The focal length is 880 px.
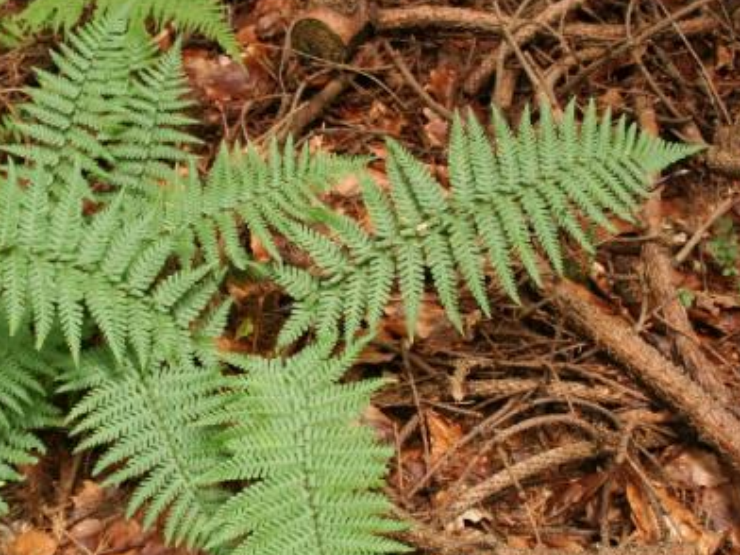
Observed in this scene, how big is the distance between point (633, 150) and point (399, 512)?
1.36 meters

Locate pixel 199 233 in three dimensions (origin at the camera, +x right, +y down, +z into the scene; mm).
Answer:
(-545, -141, 2751)

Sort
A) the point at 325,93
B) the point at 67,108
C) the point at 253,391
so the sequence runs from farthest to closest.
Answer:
the point at 325,93
the point at 67,108
the point at 253,391

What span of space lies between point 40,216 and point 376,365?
121cm

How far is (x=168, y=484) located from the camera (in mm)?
2499

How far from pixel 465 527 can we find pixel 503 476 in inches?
7.7

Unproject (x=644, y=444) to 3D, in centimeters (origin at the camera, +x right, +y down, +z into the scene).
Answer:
(85, 53, 285)

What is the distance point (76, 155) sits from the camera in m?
2.85

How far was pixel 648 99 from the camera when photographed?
11.7 feet

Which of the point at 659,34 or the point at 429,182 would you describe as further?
the point at 659,34

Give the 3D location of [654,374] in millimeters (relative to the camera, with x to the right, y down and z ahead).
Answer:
(876, 308, 2862)

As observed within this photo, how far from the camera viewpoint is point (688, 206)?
3.41 meters

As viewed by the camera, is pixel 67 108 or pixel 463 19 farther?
pixel 463 19

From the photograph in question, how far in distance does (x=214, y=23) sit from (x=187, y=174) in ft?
2.17

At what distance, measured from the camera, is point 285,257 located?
315cm

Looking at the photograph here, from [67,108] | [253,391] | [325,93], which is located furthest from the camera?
[325,93]

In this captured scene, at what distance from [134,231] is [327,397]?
2.55 ft

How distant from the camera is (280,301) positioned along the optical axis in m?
3.04

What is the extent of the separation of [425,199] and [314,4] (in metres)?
1.14

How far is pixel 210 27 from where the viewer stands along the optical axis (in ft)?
10.9

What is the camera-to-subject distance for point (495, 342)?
3.04 metres

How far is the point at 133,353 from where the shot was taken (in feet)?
8.82
